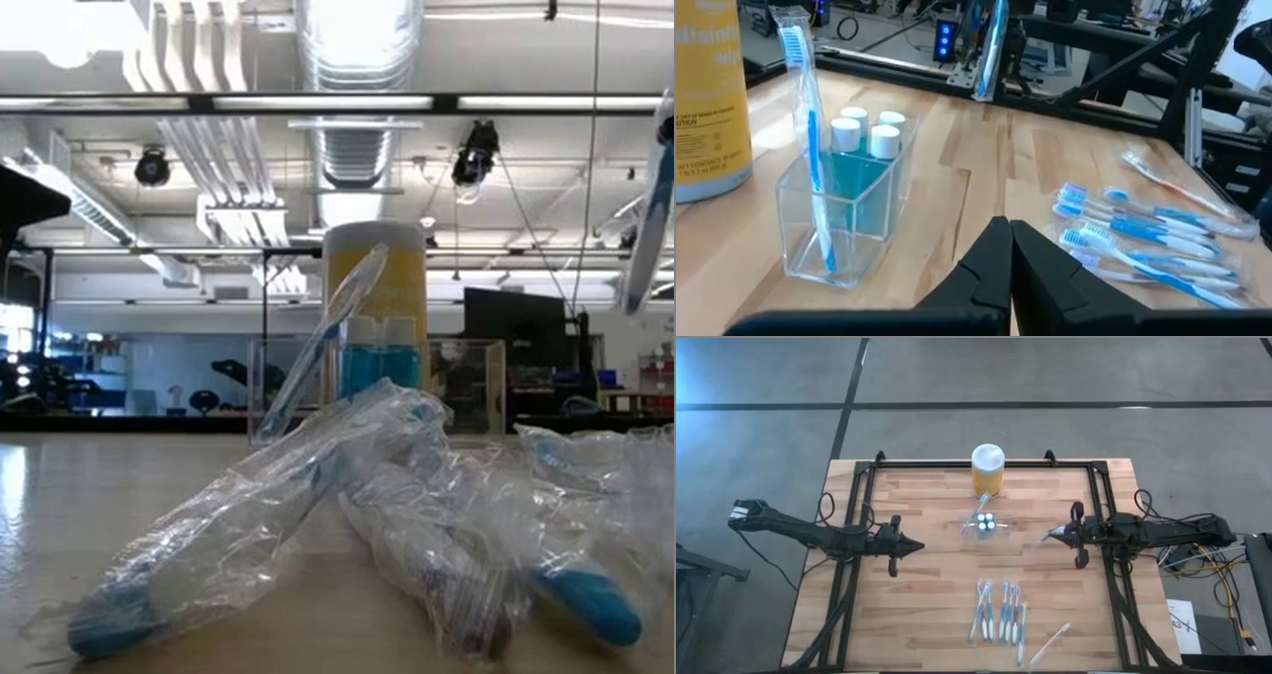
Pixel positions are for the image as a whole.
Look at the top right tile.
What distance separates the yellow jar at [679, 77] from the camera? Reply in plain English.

The yellow jar at [679, 77] has a depth from the camera of 27 centimetres.

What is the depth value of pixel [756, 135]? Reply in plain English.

From the lens, pixel [756, 135] is about 44 centimetres away.

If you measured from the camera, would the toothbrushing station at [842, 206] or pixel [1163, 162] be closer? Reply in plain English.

Between pixel [1163, 162] and the toothbrushing station at [842, 206], the nearer to the camera turns out to be the toothbrushing station at [842, 206].

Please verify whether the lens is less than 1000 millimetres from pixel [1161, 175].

yep

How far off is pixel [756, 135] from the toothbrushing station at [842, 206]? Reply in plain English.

The straight-line distance between the toothbrushing station at [842, 206] and pixel [756, 135] is 26 centimetres.

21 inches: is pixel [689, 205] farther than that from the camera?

nope

